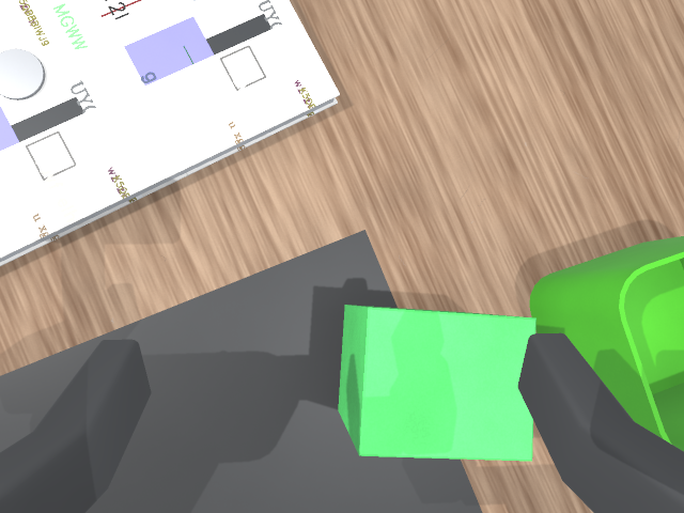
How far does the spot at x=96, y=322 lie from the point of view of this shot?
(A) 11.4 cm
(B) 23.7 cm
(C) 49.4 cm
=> B
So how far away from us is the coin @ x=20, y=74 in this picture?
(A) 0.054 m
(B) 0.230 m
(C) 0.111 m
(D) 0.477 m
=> B
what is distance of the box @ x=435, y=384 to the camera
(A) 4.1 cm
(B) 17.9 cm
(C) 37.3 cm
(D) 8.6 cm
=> B
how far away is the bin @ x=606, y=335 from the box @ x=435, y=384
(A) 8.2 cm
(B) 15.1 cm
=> A
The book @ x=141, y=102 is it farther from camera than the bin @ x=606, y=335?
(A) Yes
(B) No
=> A
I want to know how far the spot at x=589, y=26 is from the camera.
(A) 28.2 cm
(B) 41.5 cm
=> A
